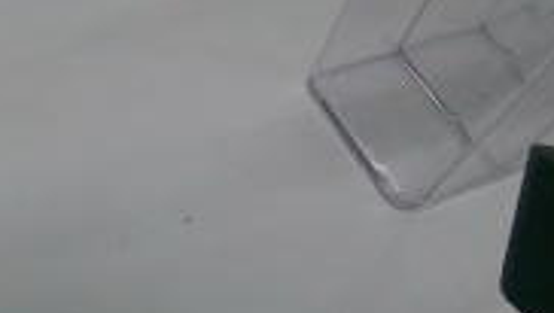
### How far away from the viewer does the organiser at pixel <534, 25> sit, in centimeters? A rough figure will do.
16 centimeters

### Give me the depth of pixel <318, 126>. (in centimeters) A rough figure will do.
23 centimeters

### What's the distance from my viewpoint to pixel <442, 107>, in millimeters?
195 millimeters

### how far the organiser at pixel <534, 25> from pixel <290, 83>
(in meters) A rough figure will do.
0.09 meters

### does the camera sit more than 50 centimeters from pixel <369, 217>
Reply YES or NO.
NO

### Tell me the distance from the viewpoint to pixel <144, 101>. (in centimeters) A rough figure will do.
22 centimeters

